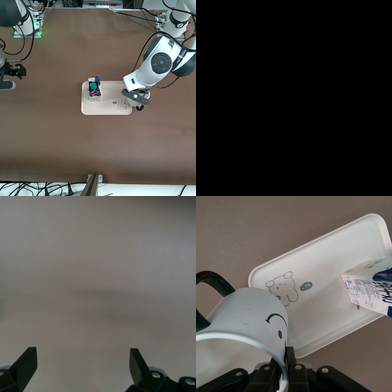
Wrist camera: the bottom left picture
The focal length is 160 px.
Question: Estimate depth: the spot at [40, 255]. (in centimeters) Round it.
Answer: 49 centimeters

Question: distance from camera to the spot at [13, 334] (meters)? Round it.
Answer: 0.53 meters

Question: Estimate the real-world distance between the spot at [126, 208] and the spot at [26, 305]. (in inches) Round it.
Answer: 18 inches

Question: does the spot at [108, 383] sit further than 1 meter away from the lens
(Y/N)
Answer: N

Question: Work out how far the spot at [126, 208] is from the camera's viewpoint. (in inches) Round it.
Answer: 20 inches

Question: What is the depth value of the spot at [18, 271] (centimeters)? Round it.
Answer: 48 centimeters

